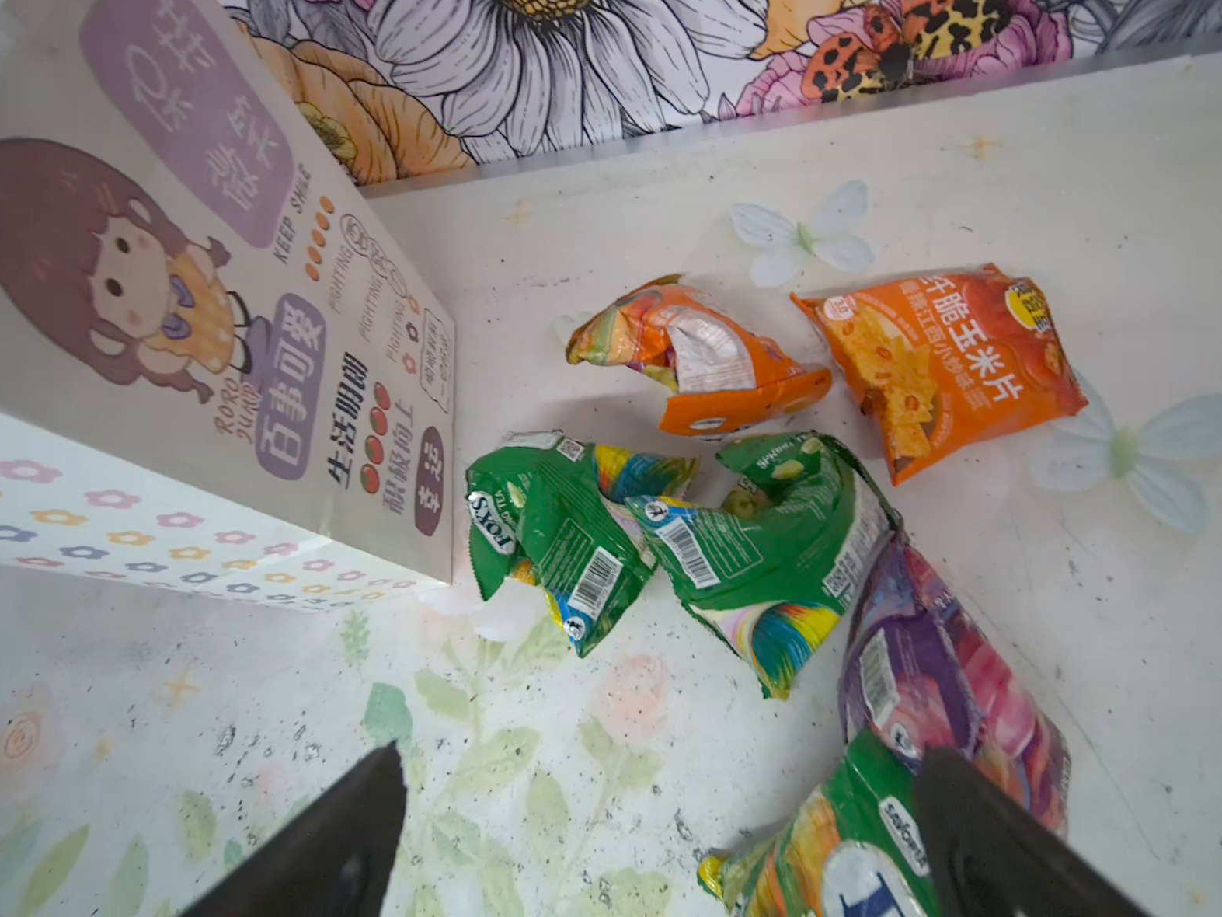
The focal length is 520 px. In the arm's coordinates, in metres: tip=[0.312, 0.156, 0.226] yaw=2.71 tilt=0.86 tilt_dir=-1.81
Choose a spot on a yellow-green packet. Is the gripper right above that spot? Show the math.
Yellow-green packet: at (840, 841)
Where the gripper would land: (738, 722)
Offset right in the image: about 0.041 m
Offset up in the image: about -0.032 m
Image right, in the arm's axes = (cos(yaw), sin(yaw)) = (cos(2.71), sin(2.71)) = (-0.908, 0.418)
Image up, in the arm's axes = (-sin(yaw), cos(yaw)) = (-0.418, -0.908)
Move = offset right * image right + offset up * image up = 0.041 * (-0.908, 0.418) + (-0.032) * (-0.418, -0.908) = (-0.024, 0.046) m
Goal = tip + move = (0.312, 0.156) + (-0.024, 0.046) = (0.288, 0.202) m
Length of the move = sqrt((-0.024)^2 + 0.046^2) = 0.052 m
Lined up (within 0.02 m)? 0.052 >= 0.02, so no
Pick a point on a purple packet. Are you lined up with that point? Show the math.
Purple packet: at (928, 680)
Where the gripper would land: (738, 722)
Offset right in the image: about 0.076 m
Offset up in the image: about 0.017 m
Image right, in the arm's axes = (cos(yaw), sin(yaw)) = (cos(2.71), sin(2.71)) = (-0.908, 0.418)
Image up, in the arm's axes = (-sin(yaw), cos(yaw)) = (-0.418, -0.908)
Move = offset right * image right + offset up * image up = 0.076 * (-0.908, 0.418) + 0.017 * (-0.418, -0.908) = (-0.076, 0.016) m
Goal = tip + move = (0.312, 0.156) + (-0.076, 0.016) = (0.236, 0.172) m
Length of the move = sqrt((-0.076)^2 + 0.016^2) = 0.078 m
Lined up (within 0.02 m)? 0.078 >= 0.02, so no
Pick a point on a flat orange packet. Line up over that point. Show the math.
Flat orange packet: at (952, 365)
Where the gripper would land: (738, 722)
Offset right in the image: about 0.137 m
Offset up in the image: about 0.179 m
Image right, in the arm's axes = (cos(yaw), sin(yaw)) = (cos(2.71), sin(2.71)) = (-0.908, 0.418)
Image up, in the arm's axes = (-sin(yaw), cos(yaw)) = (-0.418, -0.908)
Move = offset right * image right + offset up * image up = 0.137 * (-0.908, 0.418) + 0.179 * (-0.418, -0.908) = (-0.199, -0.105) m
Goal = tip + move = (0.312, 0.156) + (-0.199, -0.105) = (0.113, 0.051) m
Length of the move = sqrt((-0.199)^2 + (-0.105)^2) = 0.225 m
Lined up before moving (within 0.02 m)? 0.225 >= 0.02, so no
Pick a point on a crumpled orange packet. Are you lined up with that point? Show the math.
Crumpled orange packet: at (703, 365)
Where the gripper would land: (738, 722)
Offset right in the image: about -0.002 m
Offset up in the image: about 0.167 m
Image right, in the arm's axes = (cos(yaw), sin(yaw)) = (cos(2.71), sin(2.71)) = (-0.908, 0.418)
Image up, in the arm's axes = (-sin(yaw), cos(yaw)) = (-0.418, -0.908)
Move = offset right * image right + offset up * image up = -0.002 * (-0.908, 0.418) + 0.167 * (-0.418, -0.908) = (-0.068, -0.152) m
Goal = tip + move = (0.312, 0.156) + (-0.068, -0.152) = (0.244, 0.004) m
Length of the move = sqrt((-0.068)^2 + (-0.152)^2) = 0.167 m
Lined up (within 0.02 m)? 0.167 >= 0.02, so no
